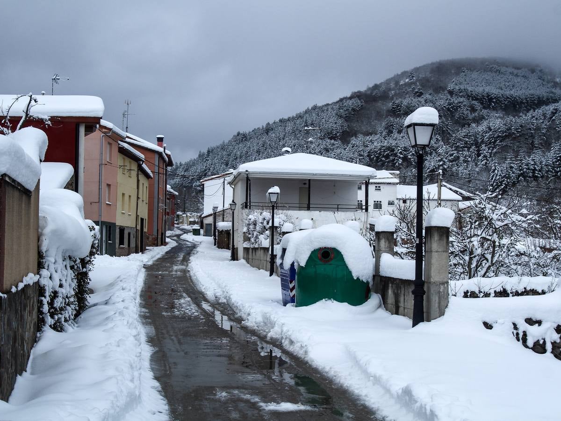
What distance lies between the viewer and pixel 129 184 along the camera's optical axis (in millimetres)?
38796

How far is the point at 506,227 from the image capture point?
1520 centimetres

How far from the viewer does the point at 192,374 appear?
25.4 feet

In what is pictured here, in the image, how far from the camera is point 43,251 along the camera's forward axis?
7.54m

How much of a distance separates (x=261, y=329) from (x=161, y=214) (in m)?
47.7

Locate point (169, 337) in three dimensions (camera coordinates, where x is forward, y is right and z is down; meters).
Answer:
(10.63, -2.05, 2.34)

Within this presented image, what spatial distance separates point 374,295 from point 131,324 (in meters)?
5.18

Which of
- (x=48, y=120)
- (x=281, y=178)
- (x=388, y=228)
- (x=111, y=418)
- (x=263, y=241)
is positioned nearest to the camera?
(x=111, y=418)

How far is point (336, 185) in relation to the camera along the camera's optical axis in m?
40.0

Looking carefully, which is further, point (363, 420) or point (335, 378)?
point (335, 378)

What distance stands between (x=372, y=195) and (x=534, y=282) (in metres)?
57.2

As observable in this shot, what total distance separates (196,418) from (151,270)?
70.7ft

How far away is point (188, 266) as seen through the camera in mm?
29309

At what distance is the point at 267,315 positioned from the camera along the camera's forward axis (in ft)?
40.5

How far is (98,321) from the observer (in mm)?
10145

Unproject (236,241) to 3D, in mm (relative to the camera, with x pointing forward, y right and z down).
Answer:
(37315, -2840, 1989)

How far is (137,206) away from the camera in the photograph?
136 ft

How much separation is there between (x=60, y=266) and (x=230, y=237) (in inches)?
1618

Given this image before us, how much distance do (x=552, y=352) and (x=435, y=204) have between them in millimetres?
50520

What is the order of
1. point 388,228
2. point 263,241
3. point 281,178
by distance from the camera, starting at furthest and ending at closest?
1. point 281,178
2. point 263,241
3. point 388,228

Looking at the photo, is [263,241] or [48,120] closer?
[48,120]

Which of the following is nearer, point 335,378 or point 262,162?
point 335,378

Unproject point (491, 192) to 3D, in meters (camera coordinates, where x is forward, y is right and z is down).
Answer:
(15.85, 5.79, -0.48)
